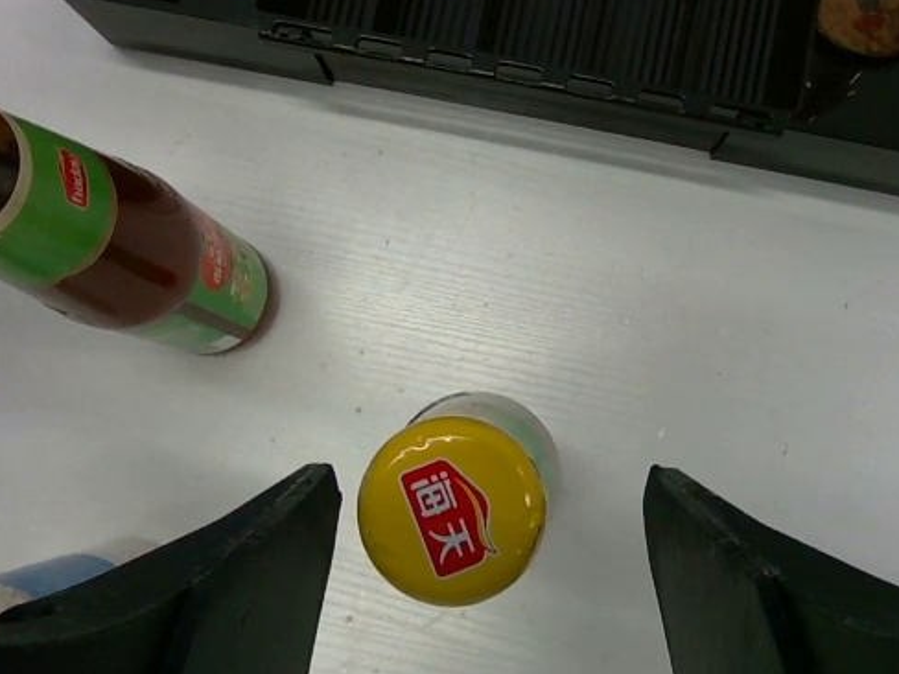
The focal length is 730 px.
**Question:** Please tell me the depth of the slim yellow-capped bottle at pixel x=452, y=509 as seen from the camera. Roughly is fine.
**Answer:** approximately 5 inches

